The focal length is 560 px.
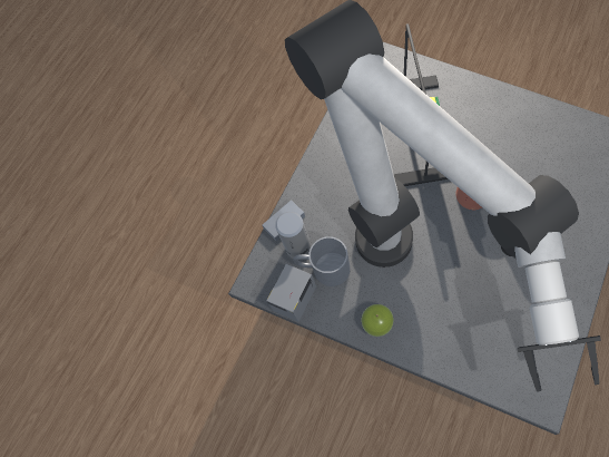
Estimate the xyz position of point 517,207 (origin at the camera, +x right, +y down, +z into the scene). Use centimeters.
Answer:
(30.7, -3.1, 78.4)

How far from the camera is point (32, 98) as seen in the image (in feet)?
7.748

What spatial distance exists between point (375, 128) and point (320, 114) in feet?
4.414

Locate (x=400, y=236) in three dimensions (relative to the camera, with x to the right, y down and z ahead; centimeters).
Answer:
(19.4, 1.6, 112.4)

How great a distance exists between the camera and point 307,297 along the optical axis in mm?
1131

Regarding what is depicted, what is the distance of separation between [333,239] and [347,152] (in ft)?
0.855

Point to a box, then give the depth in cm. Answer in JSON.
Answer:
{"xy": [292, 292], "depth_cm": 108.3}

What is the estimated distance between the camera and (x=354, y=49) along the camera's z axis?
0.734 metres

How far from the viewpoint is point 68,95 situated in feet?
7.703

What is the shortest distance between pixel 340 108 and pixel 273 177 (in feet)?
4.225

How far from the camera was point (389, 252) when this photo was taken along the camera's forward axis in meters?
1.134

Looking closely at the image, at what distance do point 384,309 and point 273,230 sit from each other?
0.971ft

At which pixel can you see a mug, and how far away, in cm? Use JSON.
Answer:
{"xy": [327, 260], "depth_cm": 117.9}

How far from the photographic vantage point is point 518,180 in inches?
30.99

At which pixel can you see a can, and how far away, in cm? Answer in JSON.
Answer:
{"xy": [293, 234], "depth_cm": 107.2}

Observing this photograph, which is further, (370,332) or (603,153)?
(603,153)

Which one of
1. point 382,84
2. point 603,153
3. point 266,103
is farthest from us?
point 266,103

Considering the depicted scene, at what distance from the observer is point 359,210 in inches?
39.89

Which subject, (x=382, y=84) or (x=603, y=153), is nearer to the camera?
(x=382, y=84)

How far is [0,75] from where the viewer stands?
2.427 m
